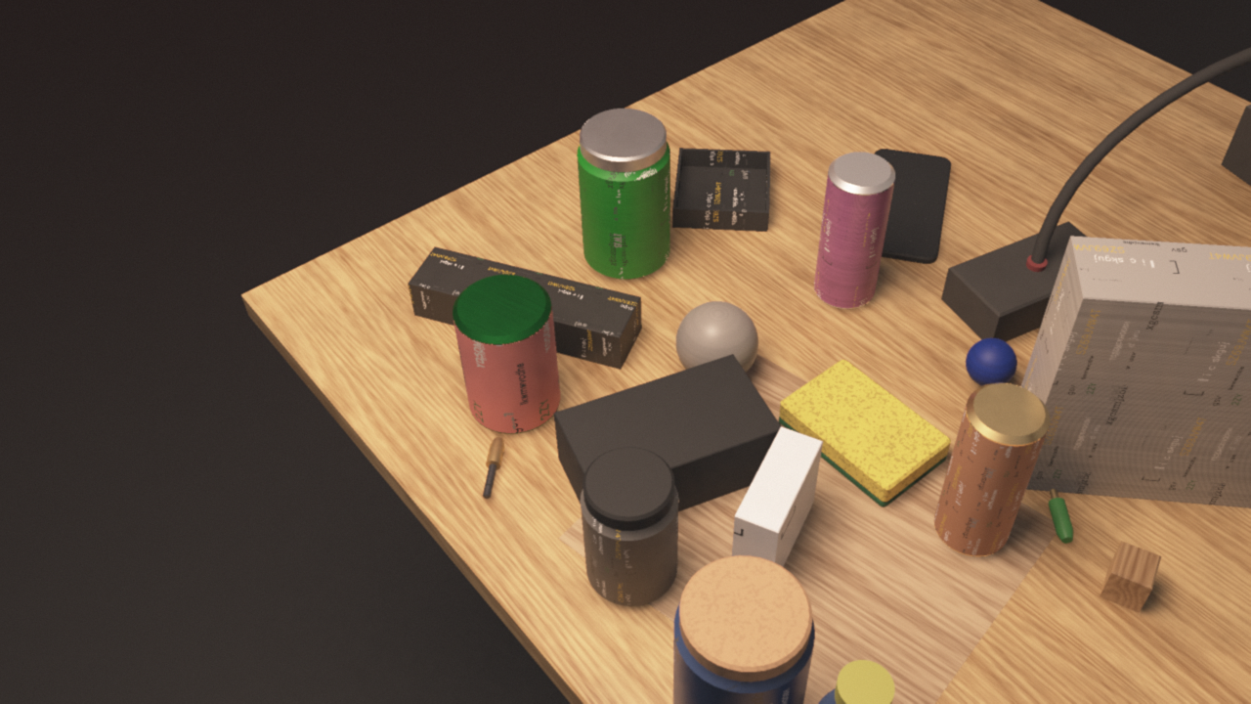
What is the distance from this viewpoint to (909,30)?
131.7 centimetres

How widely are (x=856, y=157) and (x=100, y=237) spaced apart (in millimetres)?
1931

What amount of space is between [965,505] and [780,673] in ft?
0.758

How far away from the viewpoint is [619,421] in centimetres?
85.9

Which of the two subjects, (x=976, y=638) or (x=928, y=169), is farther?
(x=928, y=169)

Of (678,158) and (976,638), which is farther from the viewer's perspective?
(678,158)

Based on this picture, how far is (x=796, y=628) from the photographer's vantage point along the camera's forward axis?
64.3 centimetres

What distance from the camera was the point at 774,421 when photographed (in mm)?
856

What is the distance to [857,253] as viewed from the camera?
96.3 centimetres

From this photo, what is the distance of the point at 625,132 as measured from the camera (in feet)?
3.192

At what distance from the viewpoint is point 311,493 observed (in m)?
1.940

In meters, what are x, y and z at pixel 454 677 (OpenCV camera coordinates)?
(-0.248, 0.472, 1.705)

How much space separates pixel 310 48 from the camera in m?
2.873

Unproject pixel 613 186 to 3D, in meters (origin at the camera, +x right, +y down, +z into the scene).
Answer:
(-0.010, -0.136, 0.965)

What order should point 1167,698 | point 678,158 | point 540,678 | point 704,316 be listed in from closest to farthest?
point 1167,698 < point 704,316 < point 678,158 < point 540,678

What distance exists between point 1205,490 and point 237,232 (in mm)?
1999

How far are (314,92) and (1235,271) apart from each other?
2.352 m
